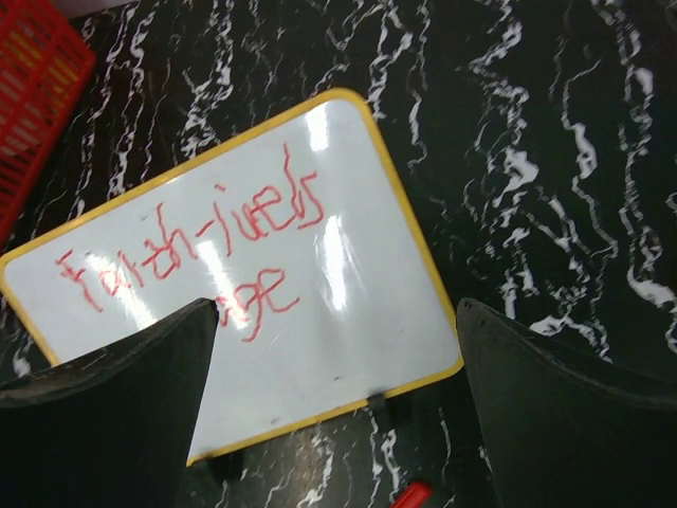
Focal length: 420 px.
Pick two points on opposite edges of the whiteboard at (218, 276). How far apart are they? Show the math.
Real size ≈ 21.1 cm
Opposite edges: (172, 170), (285, 432)
Apparent size = √((285 − 172)² + (432 − 170)²) = 285 px
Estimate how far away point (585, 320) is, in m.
0.31
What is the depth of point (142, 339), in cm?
10.8
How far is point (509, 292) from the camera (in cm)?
33.2
